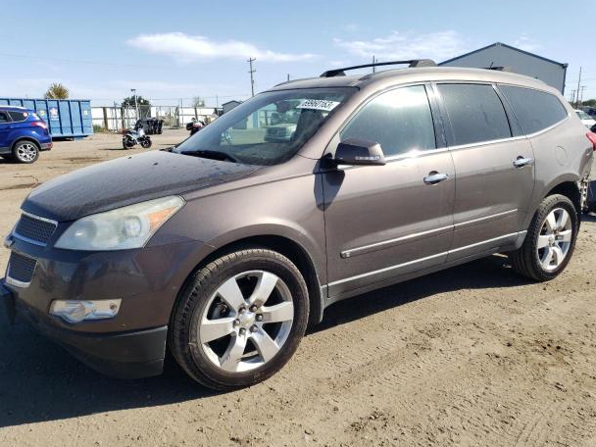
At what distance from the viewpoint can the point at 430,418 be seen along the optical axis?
8.20ft

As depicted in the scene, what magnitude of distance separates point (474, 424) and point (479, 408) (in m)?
0.16

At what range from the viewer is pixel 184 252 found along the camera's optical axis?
2441mm

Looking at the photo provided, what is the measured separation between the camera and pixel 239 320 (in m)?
2.69

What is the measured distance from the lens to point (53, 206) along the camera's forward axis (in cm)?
266

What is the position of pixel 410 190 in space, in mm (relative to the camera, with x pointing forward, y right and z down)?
(3282, 745, -218)

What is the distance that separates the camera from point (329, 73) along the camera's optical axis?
14.0ft

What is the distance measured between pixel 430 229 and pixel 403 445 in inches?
62.2

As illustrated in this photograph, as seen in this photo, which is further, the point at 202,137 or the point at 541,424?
the point at 202,137

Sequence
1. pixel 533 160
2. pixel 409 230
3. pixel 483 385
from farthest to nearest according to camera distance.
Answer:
1. pixel 533 160
2. pixel 409 230
3. pixel 483 385

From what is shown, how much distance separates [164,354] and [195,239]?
0.61 meters

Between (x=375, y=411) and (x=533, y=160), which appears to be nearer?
(x=375, y=411)

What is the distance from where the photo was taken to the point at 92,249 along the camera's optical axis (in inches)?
92.8

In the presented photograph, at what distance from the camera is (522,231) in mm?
4157

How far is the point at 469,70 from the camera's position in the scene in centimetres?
404

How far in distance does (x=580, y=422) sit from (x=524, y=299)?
1696 mm

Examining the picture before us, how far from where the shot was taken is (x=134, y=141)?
20.6 metres

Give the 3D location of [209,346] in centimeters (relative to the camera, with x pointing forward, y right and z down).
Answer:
(268, -48, 67)

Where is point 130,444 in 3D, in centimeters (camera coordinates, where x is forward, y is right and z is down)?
(232, -78, 104)

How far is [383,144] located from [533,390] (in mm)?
1706

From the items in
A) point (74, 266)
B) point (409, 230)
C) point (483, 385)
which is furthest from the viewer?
point (409, 230)

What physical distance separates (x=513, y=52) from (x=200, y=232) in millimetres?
36202

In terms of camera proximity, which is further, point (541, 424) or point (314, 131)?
point (314, 131)
